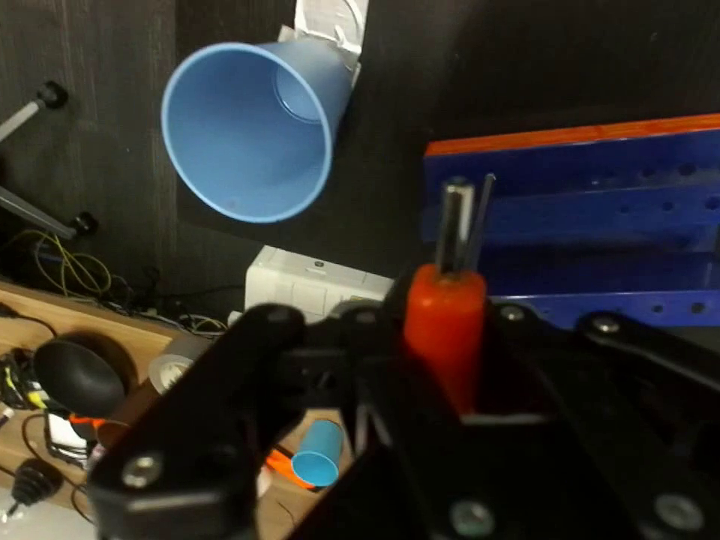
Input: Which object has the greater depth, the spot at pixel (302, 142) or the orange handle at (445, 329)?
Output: the spot at pixel (302, 142)
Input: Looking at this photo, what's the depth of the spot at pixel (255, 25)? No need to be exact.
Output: 37 cm
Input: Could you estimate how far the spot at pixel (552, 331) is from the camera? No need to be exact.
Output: 13 cm
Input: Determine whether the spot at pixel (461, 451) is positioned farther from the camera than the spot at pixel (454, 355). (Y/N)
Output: N
